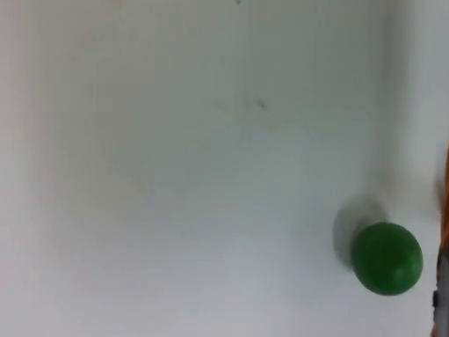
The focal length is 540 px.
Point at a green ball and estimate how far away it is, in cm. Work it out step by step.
Pixel: (387, 258)
Edges: (356, 274), (418, 243)
Apparent size = √((418 − 356)² + (274 − 243)²) = 69 px
Physical size ≈ 4.2 cm
Distance from the camera = focal length × physical size ÷ apparent size = 540 × 4.2 ÷ 69 = 32.9 cm
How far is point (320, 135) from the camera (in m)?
0.327
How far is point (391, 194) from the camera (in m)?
0.355
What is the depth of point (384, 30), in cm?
33.9
